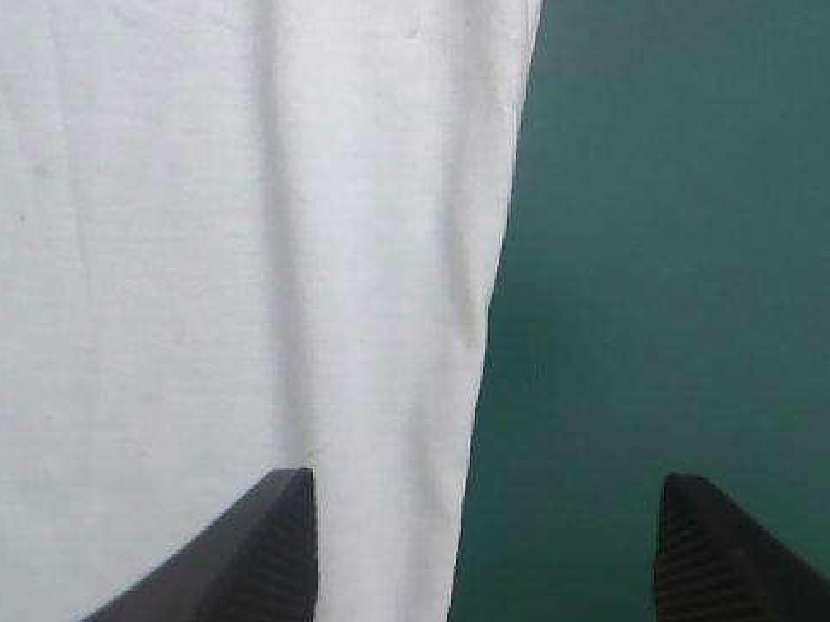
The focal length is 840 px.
the white cloth at (x=224, y=158) alignment move from the gripper axis:
Left 0.078 metres, up 0.026 metres
fingertip advance needed to reach the white cloth at (x=224, y=158):
0.150 metres
